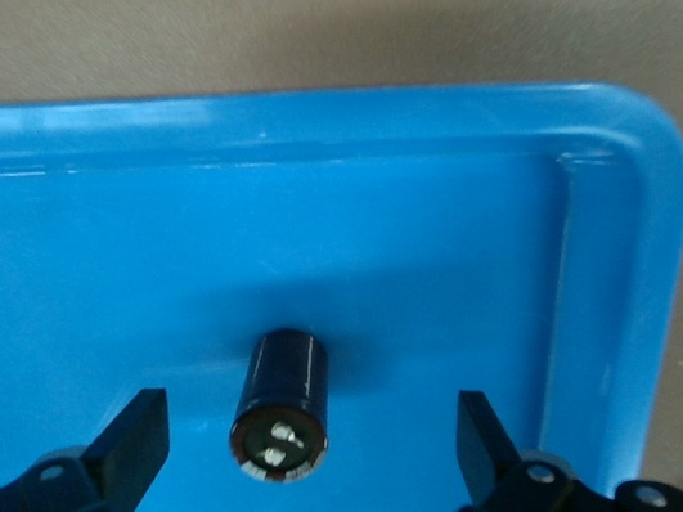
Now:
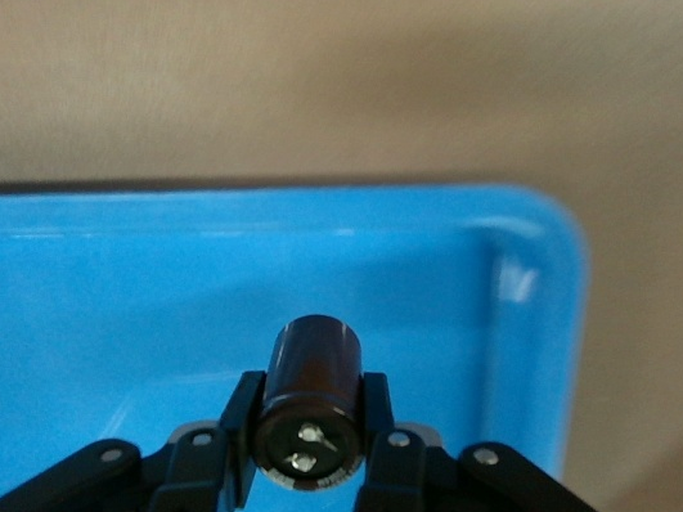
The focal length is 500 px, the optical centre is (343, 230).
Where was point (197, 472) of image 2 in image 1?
on the gripper
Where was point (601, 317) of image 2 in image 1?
out of view
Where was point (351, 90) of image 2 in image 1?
out of view
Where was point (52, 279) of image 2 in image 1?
[15, 232]
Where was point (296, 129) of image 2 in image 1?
[318, 29]
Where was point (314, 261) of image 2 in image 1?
[341, 201]
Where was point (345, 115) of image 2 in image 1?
[380, 9]
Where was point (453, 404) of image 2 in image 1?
[507, 374]
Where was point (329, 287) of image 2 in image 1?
[360, 233]
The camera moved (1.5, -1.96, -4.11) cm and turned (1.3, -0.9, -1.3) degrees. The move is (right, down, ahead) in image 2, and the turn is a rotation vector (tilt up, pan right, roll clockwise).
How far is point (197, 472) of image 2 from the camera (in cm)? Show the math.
Match in image 1: it moves with the camera, so can't triangulate
Estimated depth ≈ 10.2 cm
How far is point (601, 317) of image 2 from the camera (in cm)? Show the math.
Match in image 1: out of view, so can't triangulate
Estimated depth ≈ 22.7 cm
